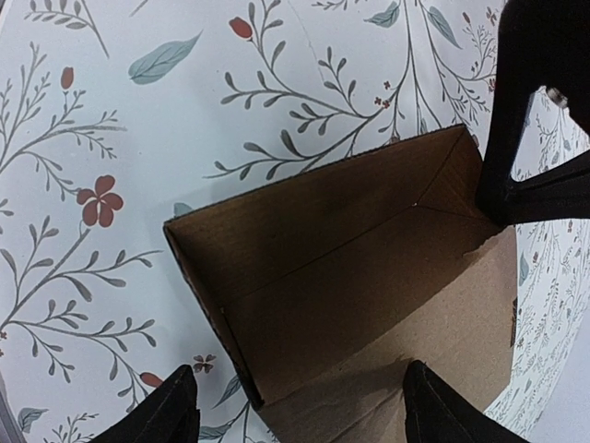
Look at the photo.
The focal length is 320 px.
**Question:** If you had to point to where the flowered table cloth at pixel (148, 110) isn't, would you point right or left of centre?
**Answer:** right

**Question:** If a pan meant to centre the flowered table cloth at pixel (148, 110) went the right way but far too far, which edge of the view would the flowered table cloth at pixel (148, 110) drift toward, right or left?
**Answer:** right

